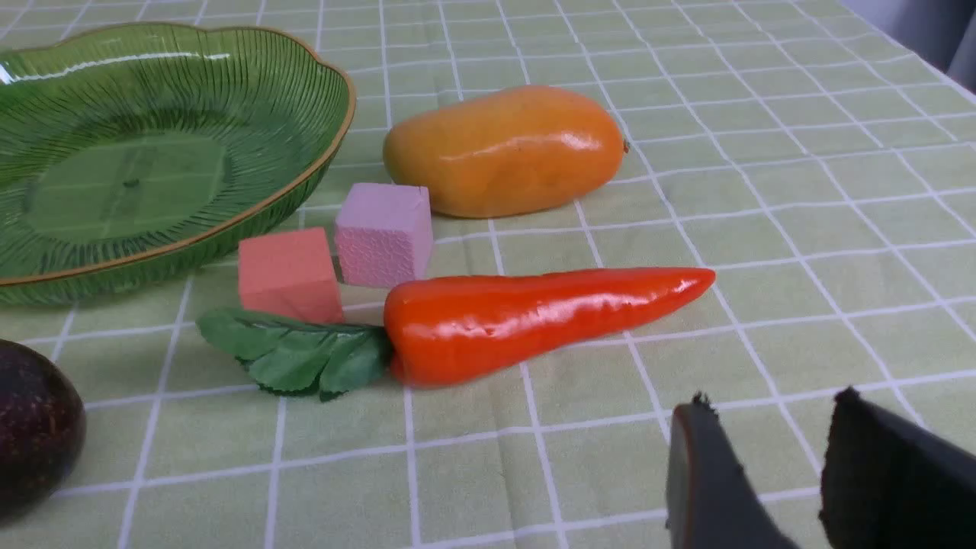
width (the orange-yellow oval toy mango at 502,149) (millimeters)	63
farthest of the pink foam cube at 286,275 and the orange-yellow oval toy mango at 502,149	orange-yellow oval toy mango
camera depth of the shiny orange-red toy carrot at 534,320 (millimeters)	276
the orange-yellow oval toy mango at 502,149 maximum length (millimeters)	120
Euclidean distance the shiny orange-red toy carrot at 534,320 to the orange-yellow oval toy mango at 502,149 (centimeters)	10
